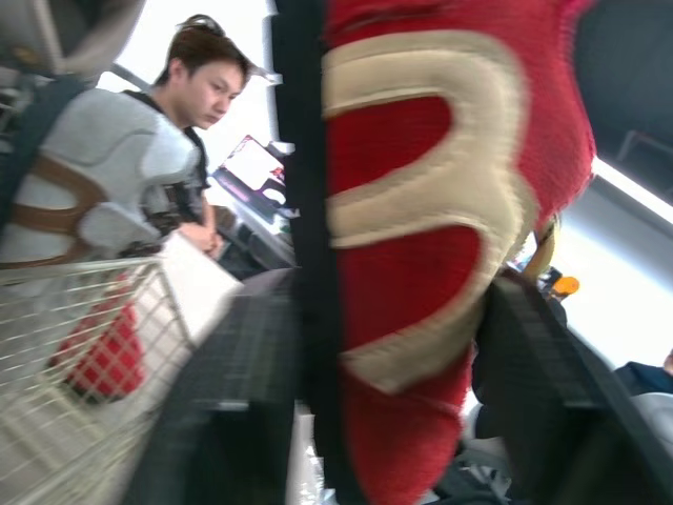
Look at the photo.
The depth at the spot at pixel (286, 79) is 72 mm.
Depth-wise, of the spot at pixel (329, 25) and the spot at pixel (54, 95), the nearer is the spot at pixel (329, 25).
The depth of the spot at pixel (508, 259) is 78 mm.
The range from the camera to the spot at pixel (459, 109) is 69 mm.
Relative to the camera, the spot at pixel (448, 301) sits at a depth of 78 mm.
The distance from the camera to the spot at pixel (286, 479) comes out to 66 mm.
